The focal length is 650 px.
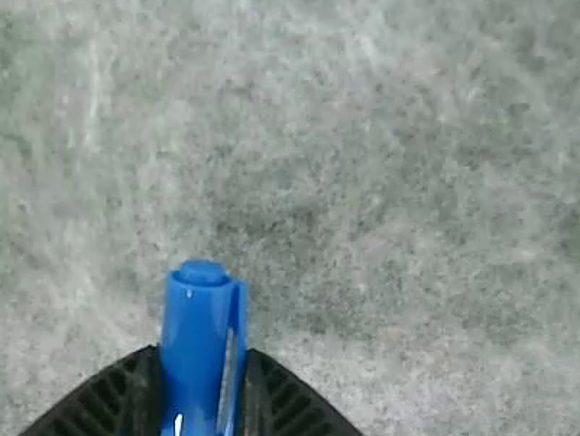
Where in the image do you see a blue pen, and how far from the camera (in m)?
[194,354], 0.114 m

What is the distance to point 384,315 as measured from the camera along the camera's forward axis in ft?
0.442

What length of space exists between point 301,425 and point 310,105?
0.059m

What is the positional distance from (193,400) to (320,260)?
38mm

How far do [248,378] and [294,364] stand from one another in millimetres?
21

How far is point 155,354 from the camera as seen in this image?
0.120m

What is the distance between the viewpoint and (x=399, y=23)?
0.405ft

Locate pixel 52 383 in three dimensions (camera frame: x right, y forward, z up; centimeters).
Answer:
(-5.1, 13.4, -3.5)

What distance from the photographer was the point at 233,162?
5.00 inches

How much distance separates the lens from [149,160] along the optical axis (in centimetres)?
12.6

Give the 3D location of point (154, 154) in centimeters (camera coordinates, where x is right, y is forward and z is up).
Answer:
(-2.6, 12.6, 1.2)

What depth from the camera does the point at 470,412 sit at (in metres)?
0.140

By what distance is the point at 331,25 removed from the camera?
0.404 feet

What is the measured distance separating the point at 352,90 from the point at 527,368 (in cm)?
6.8

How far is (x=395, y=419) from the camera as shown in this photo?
0.459 feet
